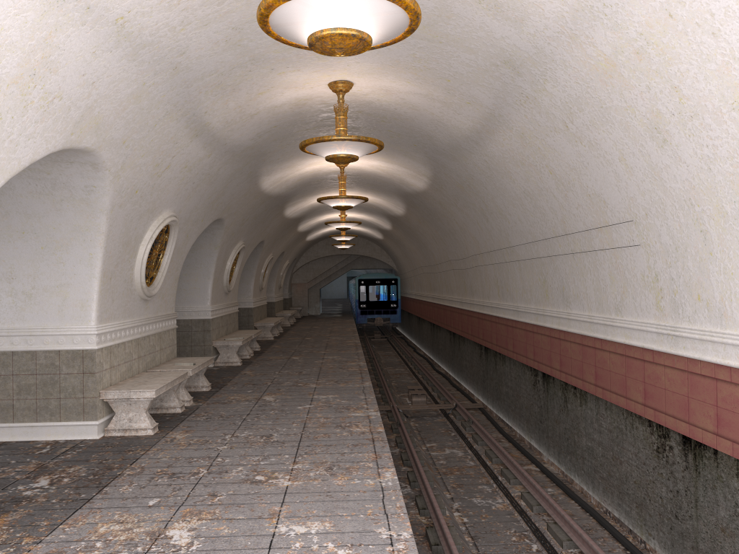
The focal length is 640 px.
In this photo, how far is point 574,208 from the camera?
713 cm

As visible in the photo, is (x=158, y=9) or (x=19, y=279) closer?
(x=158, y=9)

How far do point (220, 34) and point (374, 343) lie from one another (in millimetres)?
24395

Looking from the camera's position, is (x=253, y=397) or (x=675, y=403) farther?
(x=253, y=397)

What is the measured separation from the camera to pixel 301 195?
15475mm

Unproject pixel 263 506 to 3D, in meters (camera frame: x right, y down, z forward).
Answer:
(-0.79, 1.70, 4.73)

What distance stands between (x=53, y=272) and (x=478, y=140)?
5.27 meters

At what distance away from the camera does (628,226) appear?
6063 millimetres

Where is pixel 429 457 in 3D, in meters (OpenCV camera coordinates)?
(0.94, 2.86, 10.13)

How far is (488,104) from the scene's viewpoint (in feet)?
22.8

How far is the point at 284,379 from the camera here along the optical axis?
1109 cm

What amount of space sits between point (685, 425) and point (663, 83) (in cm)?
286

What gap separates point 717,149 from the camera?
4340mm

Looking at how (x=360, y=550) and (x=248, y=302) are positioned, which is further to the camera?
(x=248, y=302)

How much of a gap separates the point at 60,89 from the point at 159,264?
4.67 meters

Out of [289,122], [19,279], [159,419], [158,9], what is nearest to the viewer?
[158,9]

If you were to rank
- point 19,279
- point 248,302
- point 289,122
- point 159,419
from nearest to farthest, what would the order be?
1. point 19,279
2. point 159,419
3. point 289,122
4. point 248,302

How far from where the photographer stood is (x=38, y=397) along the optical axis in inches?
273

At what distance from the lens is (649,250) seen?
5807 mm

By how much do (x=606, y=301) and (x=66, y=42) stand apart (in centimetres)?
563

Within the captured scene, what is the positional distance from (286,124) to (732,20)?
6.32 m

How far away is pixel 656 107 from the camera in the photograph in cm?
468

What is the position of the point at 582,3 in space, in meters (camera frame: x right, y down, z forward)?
(1.45, -1.86, 4.36)
